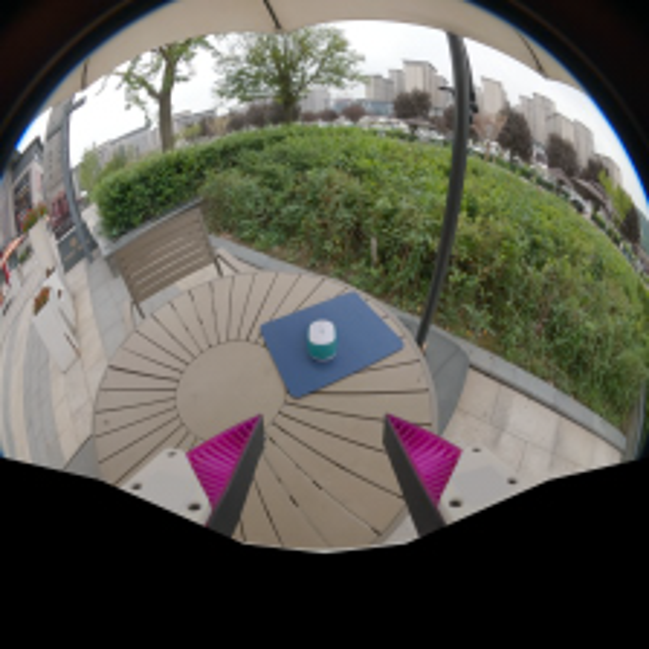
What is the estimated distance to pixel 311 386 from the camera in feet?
1.49

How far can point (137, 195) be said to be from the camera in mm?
2100

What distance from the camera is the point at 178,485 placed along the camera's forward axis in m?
0.07

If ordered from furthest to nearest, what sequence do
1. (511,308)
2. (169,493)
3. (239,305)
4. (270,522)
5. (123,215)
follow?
(123,215), (511,308), (239,305), (270,522), (169,493)

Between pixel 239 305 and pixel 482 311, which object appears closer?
pixel 239 305

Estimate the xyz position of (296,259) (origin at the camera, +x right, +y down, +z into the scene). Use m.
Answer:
(-0.235, -0.539, 2.079)

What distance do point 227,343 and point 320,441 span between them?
0.30 metres

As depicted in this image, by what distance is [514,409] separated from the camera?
1.10 metres

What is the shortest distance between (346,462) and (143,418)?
41.2cm

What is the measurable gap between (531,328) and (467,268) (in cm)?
61.2

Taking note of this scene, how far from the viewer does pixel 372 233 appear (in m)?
1.64

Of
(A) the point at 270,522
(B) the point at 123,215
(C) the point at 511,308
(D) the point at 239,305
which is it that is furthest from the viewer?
(B) the point at 123,215

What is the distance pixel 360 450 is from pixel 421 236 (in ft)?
4.46

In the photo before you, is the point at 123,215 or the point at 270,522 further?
the point at 123,215

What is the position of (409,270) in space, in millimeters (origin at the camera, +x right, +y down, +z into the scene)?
(544, -336, 1537)

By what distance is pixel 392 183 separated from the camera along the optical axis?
1625 millimetres

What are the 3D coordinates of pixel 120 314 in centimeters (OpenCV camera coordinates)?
(-186.7, -8.2, 173.5)

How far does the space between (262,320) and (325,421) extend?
0.955 ft

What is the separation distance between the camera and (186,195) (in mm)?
2685

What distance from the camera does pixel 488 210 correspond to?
47.35 inches

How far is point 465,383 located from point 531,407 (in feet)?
1.75

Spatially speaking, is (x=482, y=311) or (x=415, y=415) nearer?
(x=415, y=415)

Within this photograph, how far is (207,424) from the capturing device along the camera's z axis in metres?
0.40
